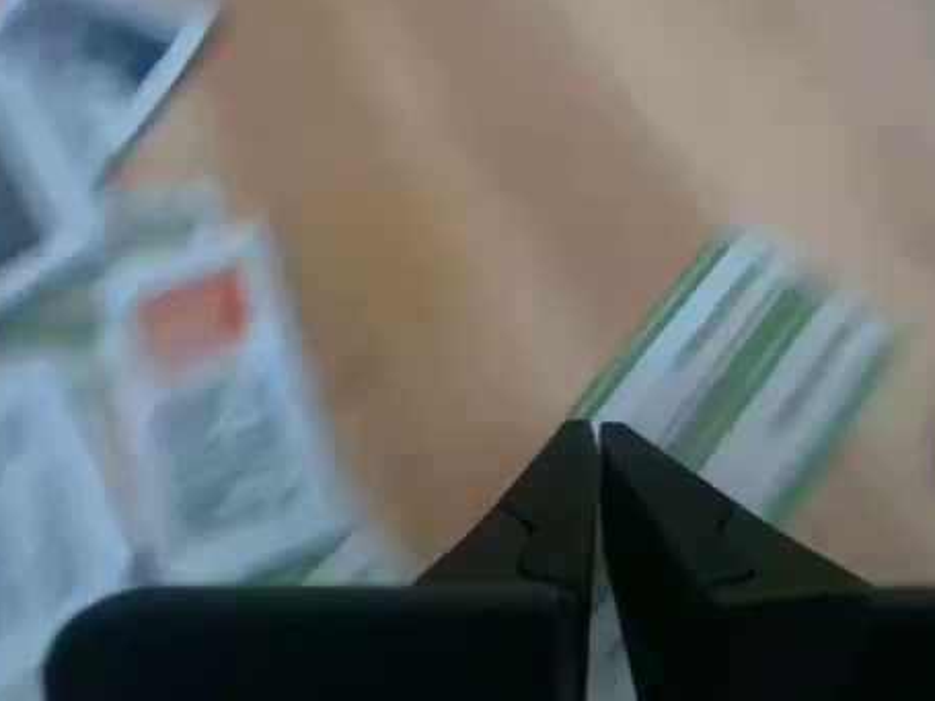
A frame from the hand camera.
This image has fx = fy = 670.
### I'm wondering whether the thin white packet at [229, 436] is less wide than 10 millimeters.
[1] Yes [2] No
[2]

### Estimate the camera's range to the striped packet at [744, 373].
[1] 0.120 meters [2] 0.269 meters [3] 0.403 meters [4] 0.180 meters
[1]

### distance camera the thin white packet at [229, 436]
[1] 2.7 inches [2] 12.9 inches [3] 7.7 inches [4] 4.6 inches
[4]

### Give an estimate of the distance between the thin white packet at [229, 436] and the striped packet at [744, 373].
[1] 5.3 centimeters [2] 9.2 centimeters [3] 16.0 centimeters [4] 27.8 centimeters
[2]

